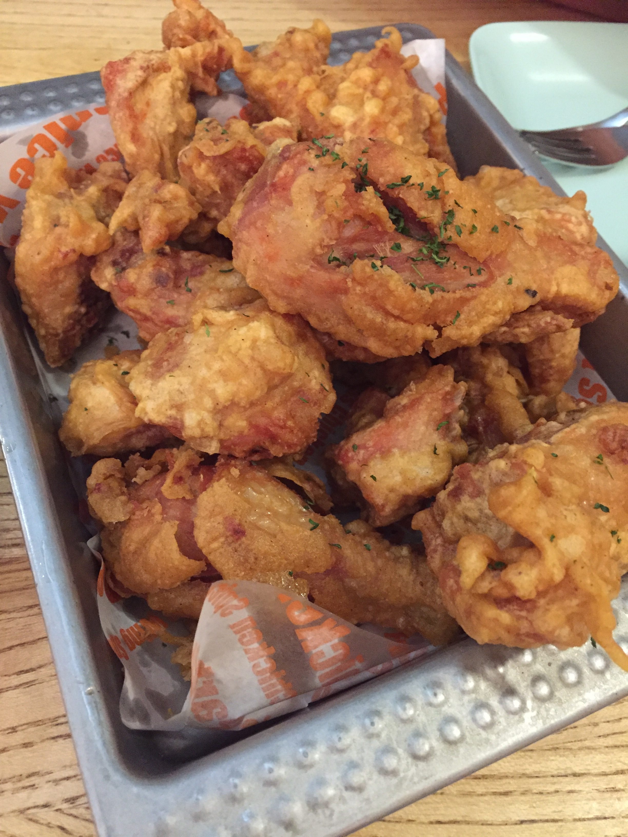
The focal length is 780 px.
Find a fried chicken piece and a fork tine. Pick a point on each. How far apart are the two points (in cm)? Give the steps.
Fried chicken piece: pixel (416, 277), depth ≈ 24.6 cm
Fork tine: pixel (561, 151), depth ≈ 38.4 cm
Offset across the image ≈ 12.4 cm
Depth offset = 38.4 − 24.6 = 13.8 cm
Straight-line distance = √(offset across the image² + depth offset²) = √(12.4² + 13.8²) = 18.6 cm
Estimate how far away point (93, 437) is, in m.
0.265
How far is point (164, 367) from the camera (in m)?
0.255
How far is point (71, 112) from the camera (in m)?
0.312
